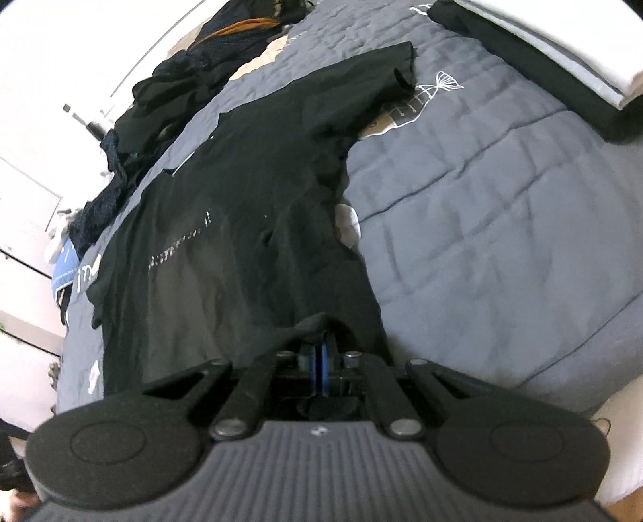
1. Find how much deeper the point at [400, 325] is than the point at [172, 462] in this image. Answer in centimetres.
Around 15.7 centimetres.
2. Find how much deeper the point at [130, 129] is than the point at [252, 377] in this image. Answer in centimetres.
Around 60.0 centimetres.
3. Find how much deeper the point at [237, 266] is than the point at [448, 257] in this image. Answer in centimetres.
Around 8.9 centimetres.
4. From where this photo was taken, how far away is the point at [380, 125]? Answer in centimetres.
Around 28.8 centimetres.
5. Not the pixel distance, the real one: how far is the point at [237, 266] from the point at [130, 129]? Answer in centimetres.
Around 74.0 centimetres.
